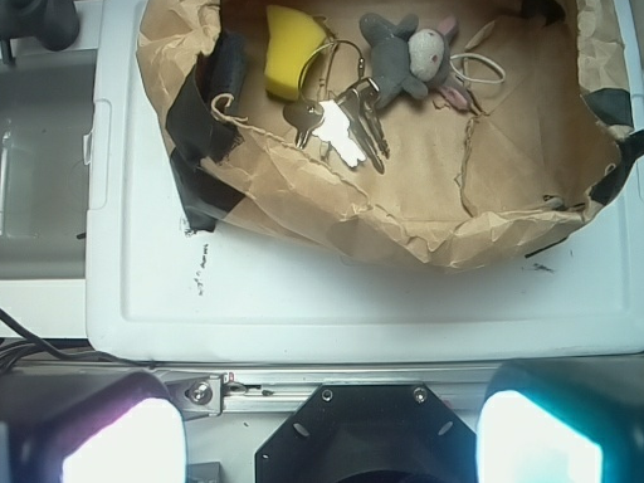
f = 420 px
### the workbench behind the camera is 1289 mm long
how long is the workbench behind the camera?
1289 mm

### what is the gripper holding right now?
nothing

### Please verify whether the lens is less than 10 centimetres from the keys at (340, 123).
nope

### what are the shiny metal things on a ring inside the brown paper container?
keys

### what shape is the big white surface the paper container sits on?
rectangle with rounded corners

